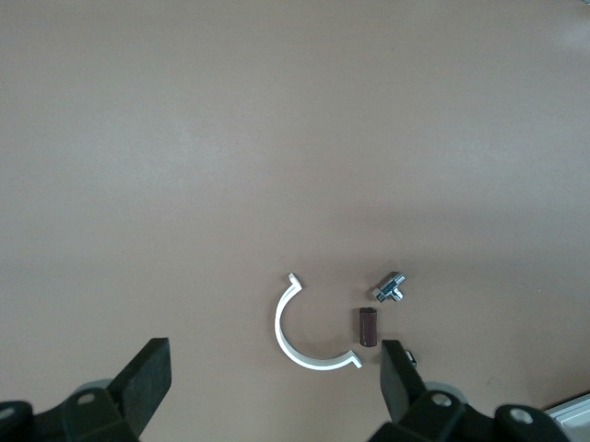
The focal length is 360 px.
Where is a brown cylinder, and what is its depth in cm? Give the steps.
Location: (367, 313)
Edge pixels: (368, 308), (368, 346)
Apparent size = 346 - 308 = 38 px
Real size ~ 6.6 cm
Depth = focal length * real size / apparent size = 360 * 6.6 / 38 = 62.5 cm
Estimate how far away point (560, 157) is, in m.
0.597
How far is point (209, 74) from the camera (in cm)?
57.0
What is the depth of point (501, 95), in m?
0.583
